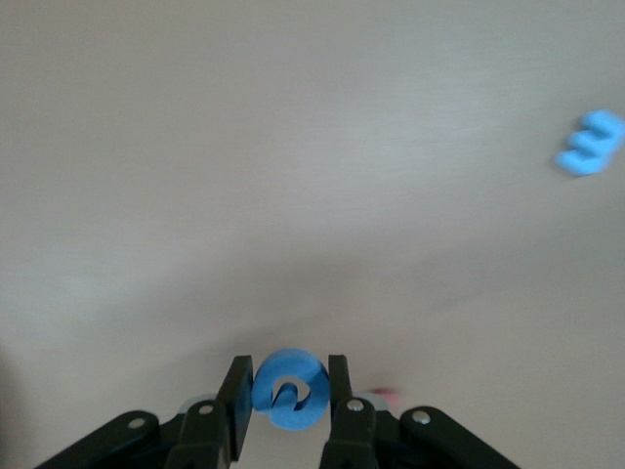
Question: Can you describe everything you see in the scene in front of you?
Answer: A black two-fingered gripper is holding a blue letter-shaped piece with a rounded form over a plain, pale grey surface. Another blue piece, slightly blurred, lies on the surface towards the upper right. A small bit of something pinkish-red peeks out behind the right side of the gripper.

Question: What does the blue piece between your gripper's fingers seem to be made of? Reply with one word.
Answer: Plastic

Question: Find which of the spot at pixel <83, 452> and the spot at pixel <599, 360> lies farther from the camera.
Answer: The spot at pixel <599, 360>

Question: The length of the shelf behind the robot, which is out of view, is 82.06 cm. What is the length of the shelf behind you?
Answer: The shelf behind me is 82.06 cm long.

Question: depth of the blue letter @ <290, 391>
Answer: About 14.6 centimeters

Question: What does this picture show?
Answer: It shows a black gripper holding a blue letter-shaped piece above a light grey surface, with another blue piece lying further away.

